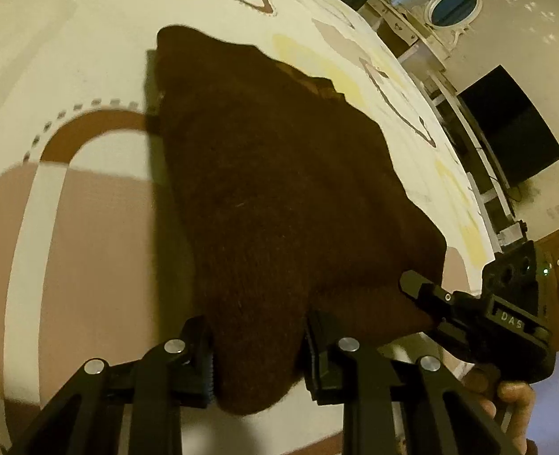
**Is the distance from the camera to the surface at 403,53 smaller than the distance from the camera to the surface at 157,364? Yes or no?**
no

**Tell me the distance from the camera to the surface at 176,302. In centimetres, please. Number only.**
11.9

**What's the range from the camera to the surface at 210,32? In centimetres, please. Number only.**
23.2

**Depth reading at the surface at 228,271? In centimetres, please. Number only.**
8.8

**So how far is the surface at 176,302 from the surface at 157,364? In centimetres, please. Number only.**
5.6

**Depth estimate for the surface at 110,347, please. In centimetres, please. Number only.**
9.1

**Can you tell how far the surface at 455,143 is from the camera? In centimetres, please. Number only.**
152.6

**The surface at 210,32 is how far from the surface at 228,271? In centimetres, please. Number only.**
27.2

